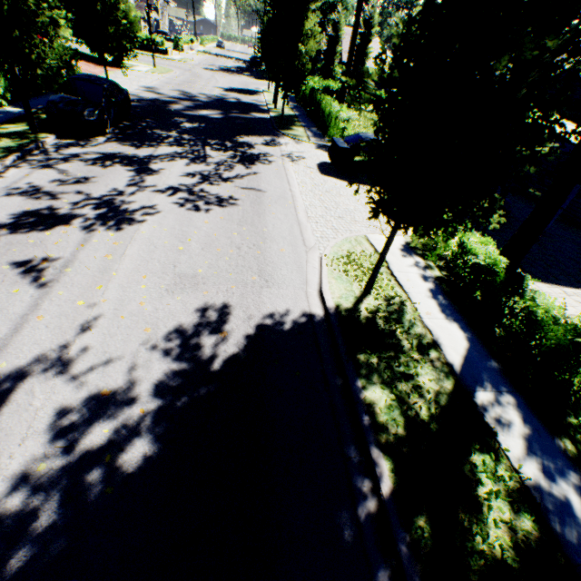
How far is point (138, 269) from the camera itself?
620 centimetres

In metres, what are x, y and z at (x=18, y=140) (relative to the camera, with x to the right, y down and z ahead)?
(-9.37, -5.18, 10.01)

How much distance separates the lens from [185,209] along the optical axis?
850cm

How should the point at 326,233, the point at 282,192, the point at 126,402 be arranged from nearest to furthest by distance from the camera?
the point at 126,402, the point at 326,233, the point at 282,192

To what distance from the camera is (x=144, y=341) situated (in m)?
4.86

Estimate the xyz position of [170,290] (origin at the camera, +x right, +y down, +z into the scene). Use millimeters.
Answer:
(-2433, 9, 5875)

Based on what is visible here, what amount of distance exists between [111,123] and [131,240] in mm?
9161

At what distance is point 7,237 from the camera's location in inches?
247

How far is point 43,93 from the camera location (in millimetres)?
14977

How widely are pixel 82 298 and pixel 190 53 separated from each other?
6251 cm

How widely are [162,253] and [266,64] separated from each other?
1645 centimetres

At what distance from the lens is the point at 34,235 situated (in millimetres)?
6473

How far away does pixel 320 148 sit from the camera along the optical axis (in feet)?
53.2

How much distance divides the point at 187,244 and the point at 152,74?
27.8 meters

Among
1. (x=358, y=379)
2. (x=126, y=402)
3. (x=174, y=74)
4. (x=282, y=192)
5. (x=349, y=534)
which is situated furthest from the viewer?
(x=174, y=74)

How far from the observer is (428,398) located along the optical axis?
4848 millimetres

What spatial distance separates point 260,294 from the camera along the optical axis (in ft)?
20.6

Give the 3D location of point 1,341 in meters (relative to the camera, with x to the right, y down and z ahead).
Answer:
(-4.41, 0.78, 4.43)

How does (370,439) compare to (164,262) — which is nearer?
(370,439)

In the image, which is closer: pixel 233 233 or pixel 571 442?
pixel 571 442

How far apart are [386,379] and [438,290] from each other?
3513 millimetres

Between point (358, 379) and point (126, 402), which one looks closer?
point (126, 402)

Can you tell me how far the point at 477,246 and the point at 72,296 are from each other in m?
8.73
